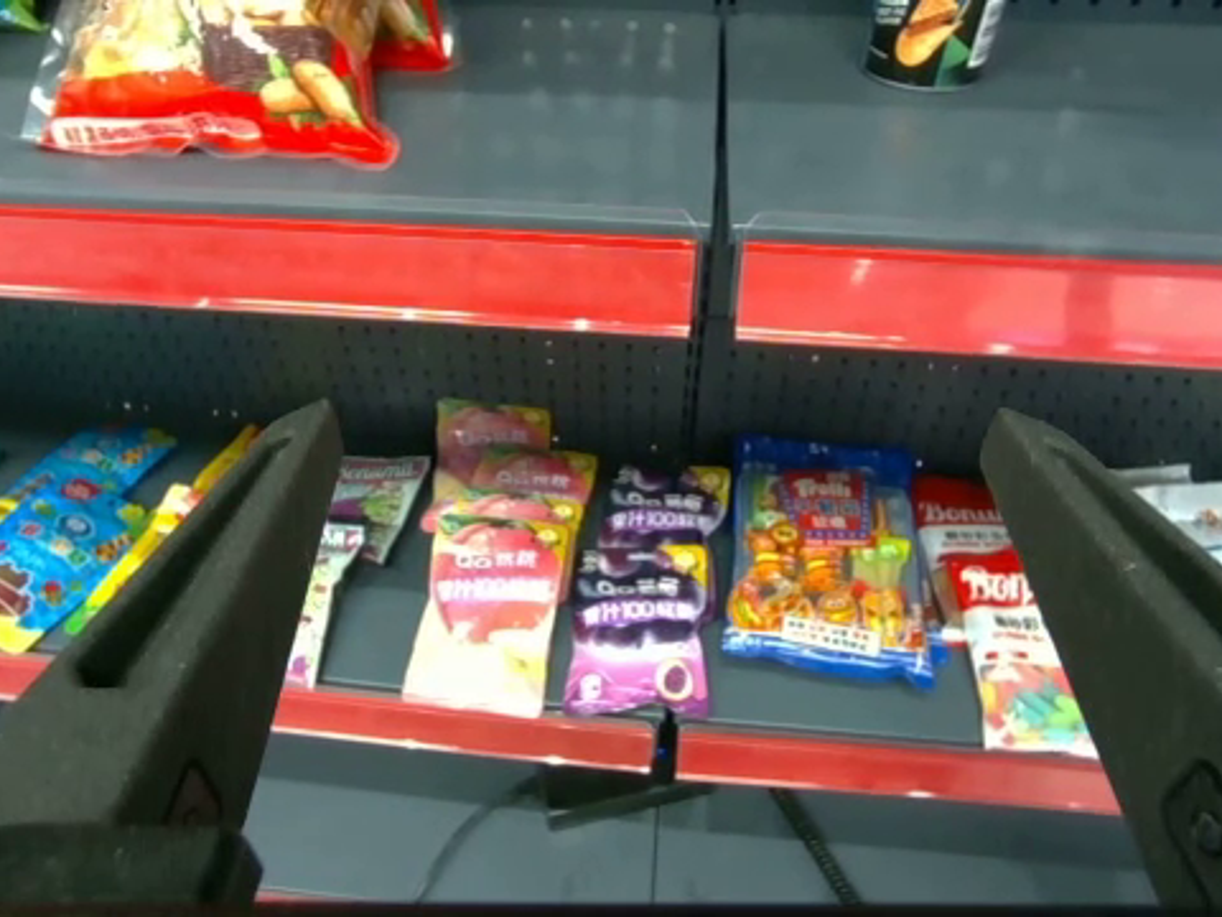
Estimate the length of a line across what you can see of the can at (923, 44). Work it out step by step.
True span ≈ 6.1 cm
Opposite edges: (869, 44), (991, 44)
Span in pixels = 991 − 869 = 122 px
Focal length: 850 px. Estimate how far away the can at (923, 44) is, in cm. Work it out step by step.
Depth = focal length × true span ÷ span in pixels = 850 × 6.1 ÷ 122 = 42.5 cm
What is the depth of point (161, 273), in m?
0.371
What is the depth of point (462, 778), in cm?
93.8
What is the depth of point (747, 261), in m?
0.338
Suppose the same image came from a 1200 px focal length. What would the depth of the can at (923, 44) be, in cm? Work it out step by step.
Depth = focal length × true span ÷ span in pixels = 1200 × 6.1 ÷ 122 = 60.0 cm
